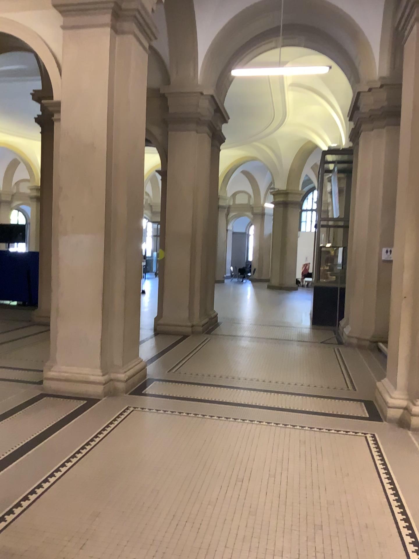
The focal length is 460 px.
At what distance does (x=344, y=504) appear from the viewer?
2.99 meters

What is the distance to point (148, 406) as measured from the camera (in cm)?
466

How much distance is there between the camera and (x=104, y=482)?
314 centimetres

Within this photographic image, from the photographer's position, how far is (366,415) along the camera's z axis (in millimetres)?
4695

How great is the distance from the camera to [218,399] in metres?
4.89

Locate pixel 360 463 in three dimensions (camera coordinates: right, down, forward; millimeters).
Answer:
(1174, 1468, 3600)

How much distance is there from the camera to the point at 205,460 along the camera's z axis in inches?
139

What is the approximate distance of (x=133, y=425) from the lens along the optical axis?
4.15 meters

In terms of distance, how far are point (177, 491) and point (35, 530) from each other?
0.90 m

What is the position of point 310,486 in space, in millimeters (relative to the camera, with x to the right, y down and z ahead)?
(696, 1467, 3191)

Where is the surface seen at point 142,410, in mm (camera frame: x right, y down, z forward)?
(-652, 1338, 4535)

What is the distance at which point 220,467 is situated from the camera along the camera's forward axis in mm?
3422

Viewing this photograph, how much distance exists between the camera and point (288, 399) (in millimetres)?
4941

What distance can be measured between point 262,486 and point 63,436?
171cm
